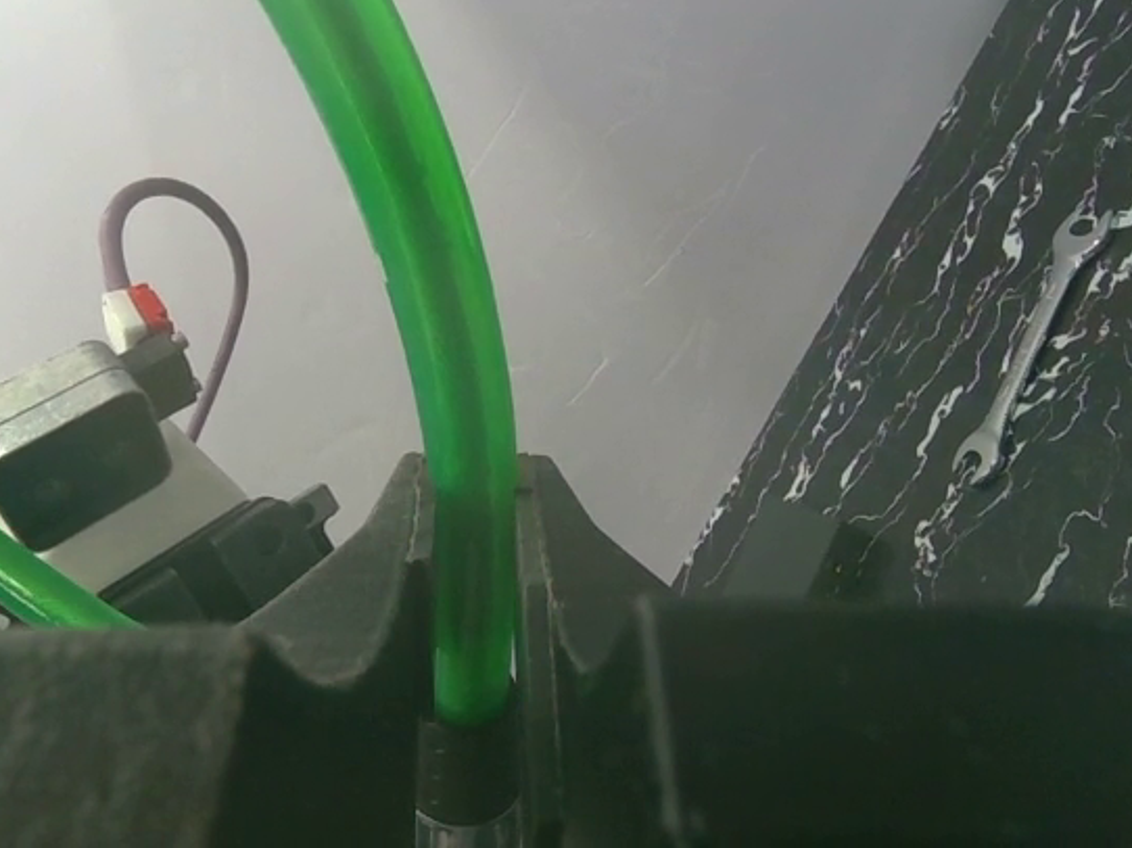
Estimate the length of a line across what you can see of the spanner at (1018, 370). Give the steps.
Real span ≈ 17.5 cm
Endpoints: (969, 478), (1089, 218)
Apparent span = √((1089 − 969)² + (478 − 218)²) = 286 px
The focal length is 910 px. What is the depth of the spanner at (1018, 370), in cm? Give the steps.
Distance from the camera = focal length × real span / apparent span = 910 × 17.5 / 286 = 55.7 cm
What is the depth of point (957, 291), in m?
0.631
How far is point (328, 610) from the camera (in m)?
0.089
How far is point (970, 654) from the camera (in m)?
0.036
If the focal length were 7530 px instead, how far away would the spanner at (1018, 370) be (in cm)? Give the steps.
Distance from the camera = focal length × real span / apparent span = 7530 × 17.5 / 286 = 460.8 cm
